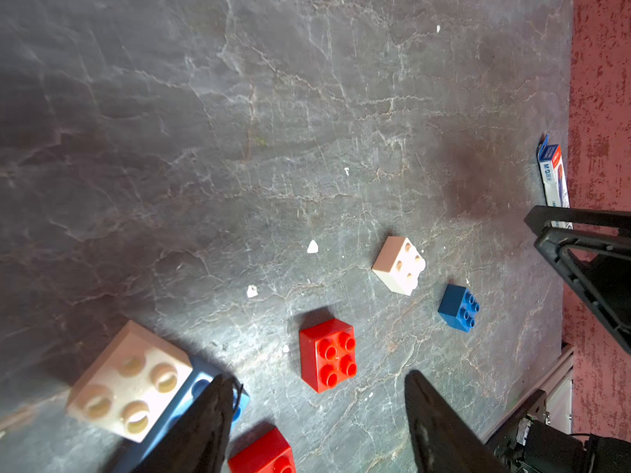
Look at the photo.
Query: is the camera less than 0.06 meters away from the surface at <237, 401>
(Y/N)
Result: N
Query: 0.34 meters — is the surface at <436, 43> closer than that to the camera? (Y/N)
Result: Y
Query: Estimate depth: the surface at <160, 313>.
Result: 0.131 meters
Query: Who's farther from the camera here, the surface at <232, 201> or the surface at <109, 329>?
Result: the surface at <232, 201>
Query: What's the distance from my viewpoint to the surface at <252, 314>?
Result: 0.157 meters
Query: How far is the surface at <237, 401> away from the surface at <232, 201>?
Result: 0.098 meters
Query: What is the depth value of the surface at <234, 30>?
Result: 0.146 meters
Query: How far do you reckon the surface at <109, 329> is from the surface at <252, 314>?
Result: 0.067 meters
